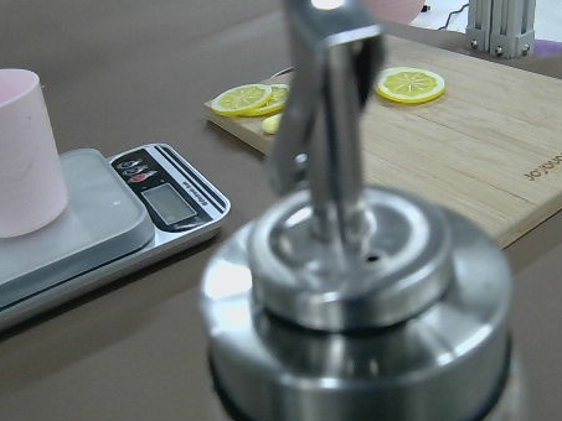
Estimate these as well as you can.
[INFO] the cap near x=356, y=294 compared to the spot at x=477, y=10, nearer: the cap near x=356, y=294
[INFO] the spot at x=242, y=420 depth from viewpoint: 17.0 centimeters
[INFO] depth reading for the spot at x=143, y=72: 72.0 centimeters
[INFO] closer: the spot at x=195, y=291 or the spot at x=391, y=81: the spot at x=195, y=291
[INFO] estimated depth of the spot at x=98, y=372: 31.1 centimeters
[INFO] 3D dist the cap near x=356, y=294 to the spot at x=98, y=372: 20.9 centimeters
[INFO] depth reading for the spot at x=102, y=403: 29.2 centimeters
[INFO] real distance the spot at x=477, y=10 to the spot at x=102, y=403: 50.8 centimeters
